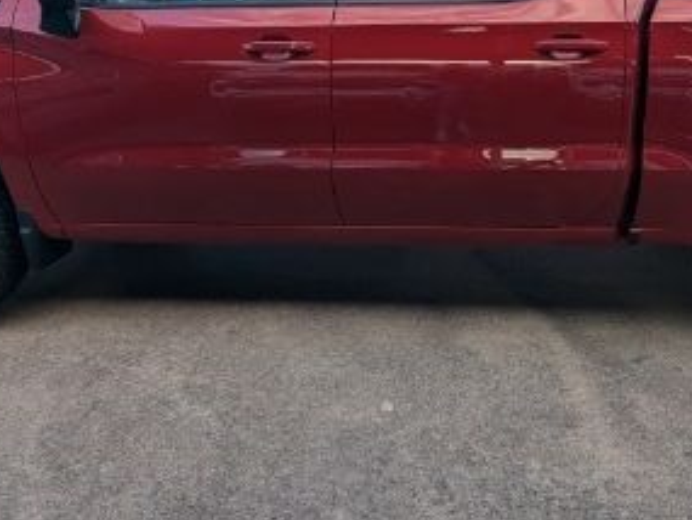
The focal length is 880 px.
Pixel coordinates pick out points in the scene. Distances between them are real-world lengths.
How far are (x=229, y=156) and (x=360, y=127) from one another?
0.53 m

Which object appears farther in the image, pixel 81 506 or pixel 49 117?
pixel 49 117

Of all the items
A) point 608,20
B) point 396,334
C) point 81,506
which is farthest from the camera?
point 396,334

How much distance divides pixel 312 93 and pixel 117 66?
2.48ft

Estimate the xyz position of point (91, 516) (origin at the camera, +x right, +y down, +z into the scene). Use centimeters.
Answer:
(-68, 69, 255)

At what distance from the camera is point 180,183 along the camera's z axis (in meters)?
3.53

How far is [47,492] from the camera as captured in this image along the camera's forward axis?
2673 mm

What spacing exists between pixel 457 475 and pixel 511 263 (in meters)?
2.16

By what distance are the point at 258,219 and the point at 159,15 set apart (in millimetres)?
881

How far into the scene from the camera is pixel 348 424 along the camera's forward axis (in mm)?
3000

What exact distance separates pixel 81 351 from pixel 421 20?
6.15 ft

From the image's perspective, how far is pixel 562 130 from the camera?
3220 millimetres

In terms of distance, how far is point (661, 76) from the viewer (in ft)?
10.2

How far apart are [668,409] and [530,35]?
1425 millimetres

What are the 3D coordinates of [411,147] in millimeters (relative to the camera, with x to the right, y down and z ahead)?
(256, -439, 3339)

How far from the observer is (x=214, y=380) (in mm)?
3347

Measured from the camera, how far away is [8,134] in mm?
3557

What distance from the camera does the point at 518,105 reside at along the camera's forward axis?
3.20 metres

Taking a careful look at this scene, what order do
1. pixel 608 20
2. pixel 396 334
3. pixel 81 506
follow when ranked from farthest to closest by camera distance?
pixel 396 334 → pixel 608 20 → pixel 81 506

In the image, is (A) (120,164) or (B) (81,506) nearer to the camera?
(B) (81,506)

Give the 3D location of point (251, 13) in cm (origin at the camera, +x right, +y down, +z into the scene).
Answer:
(-36, -95, 332)

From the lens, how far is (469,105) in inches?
127

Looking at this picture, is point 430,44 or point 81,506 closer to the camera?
point 81,506
